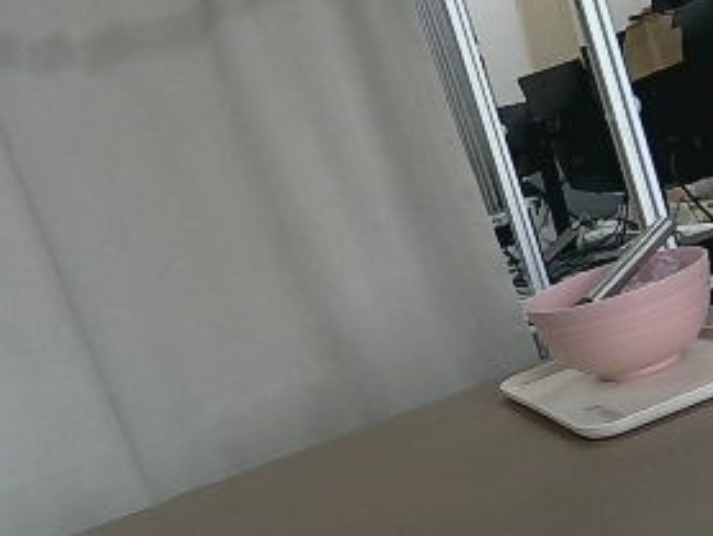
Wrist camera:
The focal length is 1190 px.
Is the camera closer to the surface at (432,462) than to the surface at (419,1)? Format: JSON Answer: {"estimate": true}
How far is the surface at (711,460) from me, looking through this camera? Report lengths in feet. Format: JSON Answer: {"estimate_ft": 2.9}
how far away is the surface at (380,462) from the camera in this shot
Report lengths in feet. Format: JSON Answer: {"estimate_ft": 4.0}
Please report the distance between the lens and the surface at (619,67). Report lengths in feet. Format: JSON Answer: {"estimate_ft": 4.6}
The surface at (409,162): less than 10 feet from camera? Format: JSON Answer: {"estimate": true}
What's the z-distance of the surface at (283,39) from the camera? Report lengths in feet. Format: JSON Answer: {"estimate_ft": 6.5}
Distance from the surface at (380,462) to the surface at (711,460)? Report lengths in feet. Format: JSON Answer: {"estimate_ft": 1.3}
